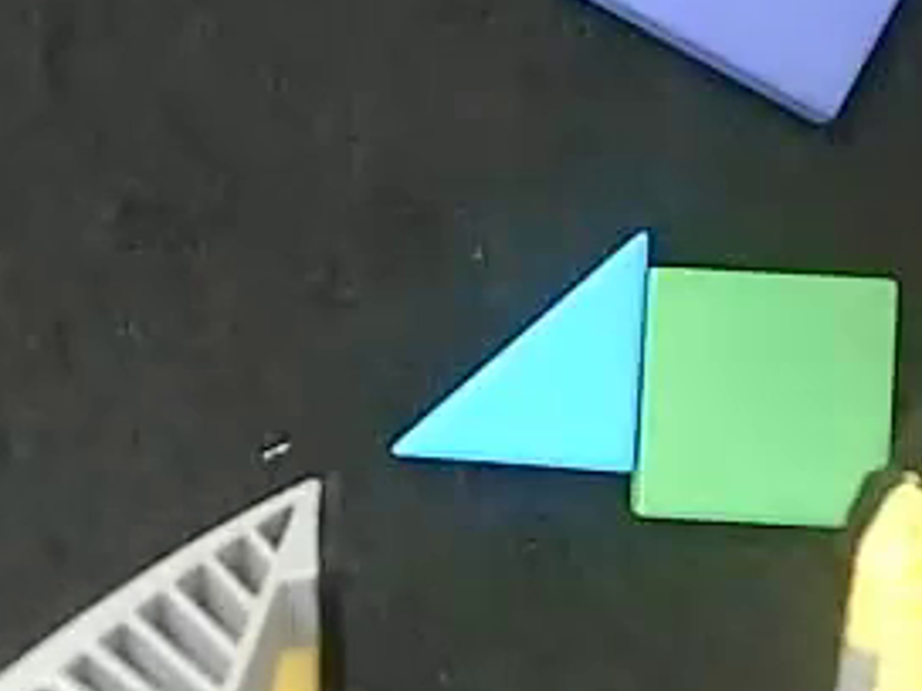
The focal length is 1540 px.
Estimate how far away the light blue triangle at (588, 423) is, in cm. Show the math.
Real size: about 2.4 cm
Opposite edges: (516, 339), (629, 470)
Size in pixels = sqrt((629 - 516)^2 + (470 - 339)^2) = 173 px
Depth = focal length * real size / size in pixels = 1540 * 2.4 / 173 = 21.4 cm
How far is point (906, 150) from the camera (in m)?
0.220
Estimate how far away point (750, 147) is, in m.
0.221
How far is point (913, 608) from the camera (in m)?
0.119
